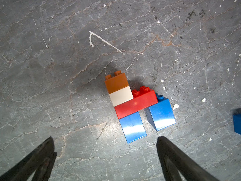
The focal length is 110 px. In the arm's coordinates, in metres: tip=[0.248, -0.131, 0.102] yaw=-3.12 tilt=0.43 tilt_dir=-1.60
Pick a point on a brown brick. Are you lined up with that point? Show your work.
Brown brick: at (116, 82)
Going straight down, the gripper lands at: (106, 114)
Offset right in the picture ≈ 0.015 m
Offset up in the picture ≈ 0.053 m
Picture right, in the arm's axes = (cos(yaw), sin(yaw)) = (cos(-3.12), sin(-3.12)) = (-1.000, -0.022)
Picture up, in the arm's axes = (-sin(yaw), cos(yaw)) = (0.022, -1.000)
Move = offset right · picture right + offset up · picture up = 0.015 · (-1.000, -0.022) + 0.053 · (0.022, -1.000) = (-0.014, -0.053) m
Goal = tip + move = (0.248, -0.131) + (-0.014, -0.053) = (0.234, -0.184) m
Distance to move = √((-0.014)² + (-0.053)²) = 0.055 m
Lined up (within 0.02 m)? 0.055 ≥ 0.02, so no
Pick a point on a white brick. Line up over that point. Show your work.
White brick: at (120, 96)
Going straight down, the gripper lands at: (106, 114)
Offset right in the picture ≈ 0.022 m
Offset up in the picture ≈ 0.035 m
Picture right, in the arm's axes = (cos(yaw), sin(yaw)) = (cos(-3.12), sin(-3.12)) = (-1.000, -0.022)
Picture up, in the arm's axes = (-sin(yaw), cos(yaw)) = (0.022, -1.000)
Move = offset right · picture right + offset up · picture up = 0.022 · (-1.000, -0.022) + 0.035 · (0.022, -1.000) = (-0.021, -0.035) m
Goal = tip + move = (0.248, -0.131) + (-0.021, -0.035) = (0.227, -0.166) m
Distance to move = √((-0.021)² + (-0.035)²) = 0.041 m
Lined up to begin with (within 0.02 m)? 0.041 ≥ 0.02, so no
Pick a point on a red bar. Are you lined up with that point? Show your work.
Red bar: at (135, 104)
Going straight down, the gripper lands at: (106, 114)
Offset right in the picture ≈ 0.044 m
Offset up in the picture ≈ 0.023 m
Picture right, in the arm's axes = (cos(yaw), sin(yaw)) = (cos(-3.12), sin(-3.12)) = (-1.000, -0.022)
Picture up, in the arm's axes = (-sin(yaw), cos(yaw)) = (0.022, -1.000)
Move = offset right · picture right + offset up · picture up = 0.044 · (-1.000, -0.022) + 0.023 · (0.022, -1.000) = (-0.043, -0.024) m
Goal = tip + move = (0.248, -0.131) + (-0.043, -0.024) = (0.205, -0.155) m
Distance to move = √((-0.043)² + (-0.024)²) = 0.049 m
Lined up (within 0.02 m)? 0.049 ≥ 0.02, so no
